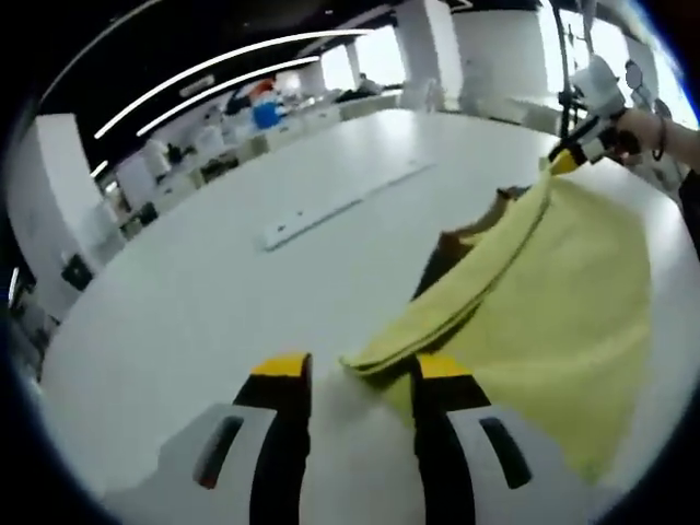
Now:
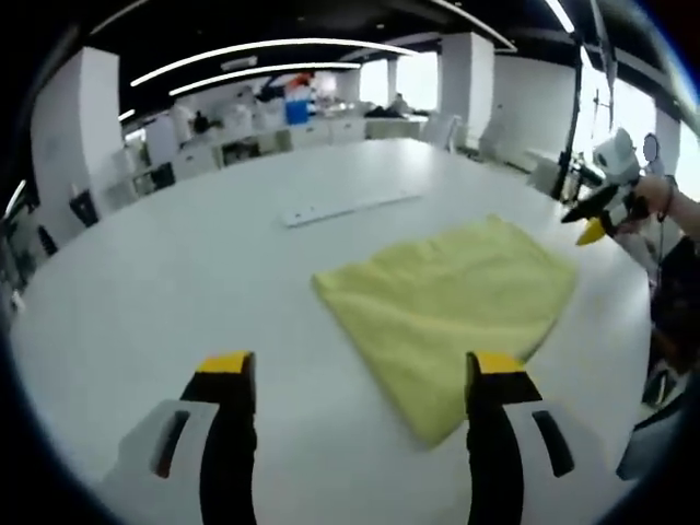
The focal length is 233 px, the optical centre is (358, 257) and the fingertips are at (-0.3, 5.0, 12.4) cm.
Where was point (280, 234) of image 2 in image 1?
[265, 257]
